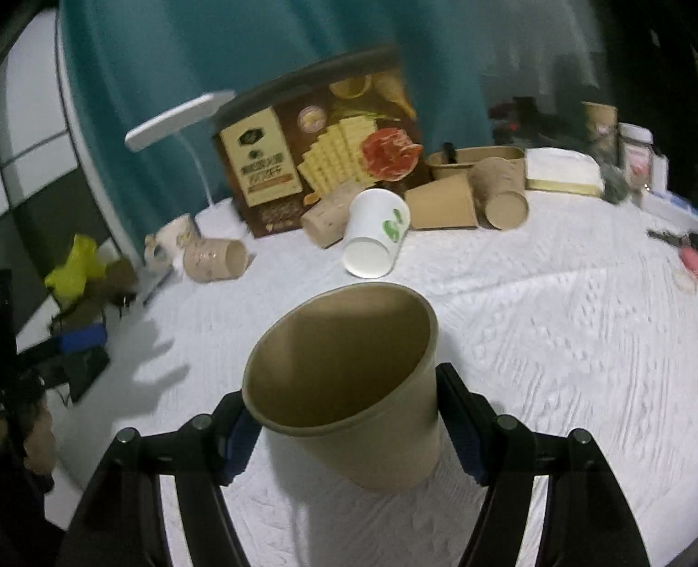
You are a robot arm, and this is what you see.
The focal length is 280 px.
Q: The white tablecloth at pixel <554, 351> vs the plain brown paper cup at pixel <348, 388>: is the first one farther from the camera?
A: yes
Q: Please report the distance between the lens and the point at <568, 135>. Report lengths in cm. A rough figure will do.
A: Roughly 65 centimetres.
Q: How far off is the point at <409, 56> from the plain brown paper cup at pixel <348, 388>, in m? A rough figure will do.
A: Best guess: 0.49 metres.
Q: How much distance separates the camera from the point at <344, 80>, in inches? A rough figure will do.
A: Around 12 inches.
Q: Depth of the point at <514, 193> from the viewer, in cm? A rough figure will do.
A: The camera is 26 centimetres from the point at <514, 193>.
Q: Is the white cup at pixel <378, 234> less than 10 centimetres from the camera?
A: no
